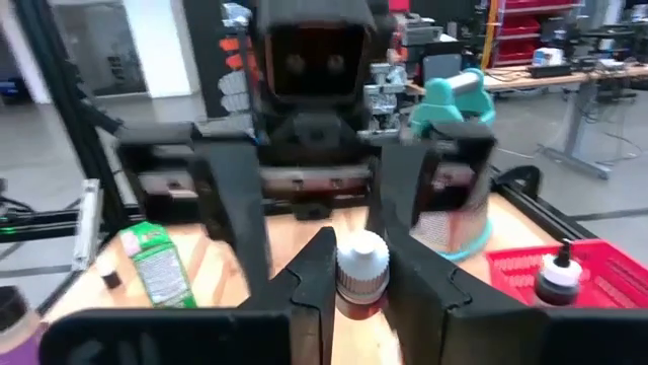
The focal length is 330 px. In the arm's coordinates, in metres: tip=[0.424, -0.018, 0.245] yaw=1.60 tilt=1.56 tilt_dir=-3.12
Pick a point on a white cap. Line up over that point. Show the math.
White cap: at (362, 252)
Going straight down, the gripper lands: below the image
Offset right in the image ≈ -0.001 m
Offset up in the image ≈ -0.022 m, after correcting for the viewing angle (in raw pixels, the point is above the landing spot)
Image right, in the arm's axes = (cos(yaw), sin(yaw)) = (cos(1.60), sin(1.60)) = (-0.029, 1.000)
Image up, in the arm's axes = (-sin(yaw), cos(yaw)) = (-1.000, -0.029)
Move = offset right · image right + offset up · image up = -0.001 · (-0.029, 1.000) + (-0.022) · (-1.000, -0.029) = (0.022, 0.000) m
Goal = tip + move = (0.424, -0.018) + (0.022, 0.000) = (0.446, -0.018) m
Length of the move = √(0.022² + 0.000²) = 0.022 m
Lined up already (within 0.02 m)? 0.022 ≥ 0.02, so no
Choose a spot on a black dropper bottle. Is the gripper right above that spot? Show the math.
Black dropper bottle: at (559, 275)
Going straight down, the gripper lands: below the image
Offset right in the image ≈ 0.190 m
Offset up in the image ≈ 0.149 m
Image right, in the arm's axes = (cos(yaw), sin(yaw)) = (cos(1.60), sin(1.60)) = (-0.029, 1.000)
Image up, in the arm's axes = (-sin(yaw), cos(yaw)) = (-1.000, -0.029)
Move = offset right · image right + offset up · image up = 0.190 · (-0.029, 1.000) + 0.149 · (-1.000, -0.029) = (-0.155, 0.186) m
Goal = tip + move = (0.424, -0.018) + (-0.155, 0.186) = (0.269, 0.168) m
Length of the move = √((-0.155)² + 0.186²) = 0.242 m
Lined up (within 0.02 m)? 0.242 ≥ 0.02, so no
